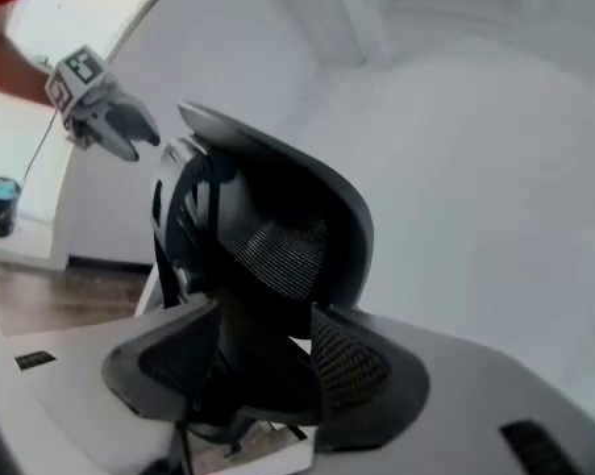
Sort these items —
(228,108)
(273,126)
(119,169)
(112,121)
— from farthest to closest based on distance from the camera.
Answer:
(273,126) → (228,108) → (119,169) → (112,121)

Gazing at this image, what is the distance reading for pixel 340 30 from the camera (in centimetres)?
77.6

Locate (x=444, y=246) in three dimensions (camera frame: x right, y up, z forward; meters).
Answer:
(0.610, -0.058, 0.761)

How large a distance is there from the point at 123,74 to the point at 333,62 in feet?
4.334

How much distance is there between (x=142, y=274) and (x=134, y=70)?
1.286m

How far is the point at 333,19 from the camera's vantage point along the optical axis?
27.58 inches

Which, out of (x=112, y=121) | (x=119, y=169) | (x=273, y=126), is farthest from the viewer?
(x=273, y=126)

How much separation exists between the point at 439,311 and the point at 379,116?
3.200 feet

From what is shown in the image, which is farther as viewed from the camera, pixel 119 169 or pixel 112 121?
pixel 119 169

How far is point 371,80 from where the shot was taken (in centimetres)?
96.0

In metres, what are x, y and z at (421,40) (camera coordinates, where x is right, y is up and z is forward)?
(0.856, 1.175, 0.794)

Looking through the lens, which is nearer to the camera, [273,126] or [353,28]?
[353,28]

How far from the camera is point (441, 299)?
744 millimetres

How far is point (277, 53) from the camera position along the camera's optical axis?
0.863 m

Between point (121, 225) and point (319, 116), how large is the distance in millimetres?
1383

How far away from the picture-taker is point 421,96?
822mm

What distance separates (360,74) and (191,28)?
102.2 centimetres

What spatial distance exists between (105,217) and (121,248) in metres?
0.246

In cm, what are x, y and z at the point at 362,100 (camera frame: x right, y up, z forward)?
(41.1, 78.1, 98.5)

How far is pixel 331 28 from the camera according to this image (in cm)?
77.7

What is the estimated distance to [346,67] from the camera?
1.045 m

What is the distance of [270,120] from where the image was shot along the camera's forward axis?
45.46 inches
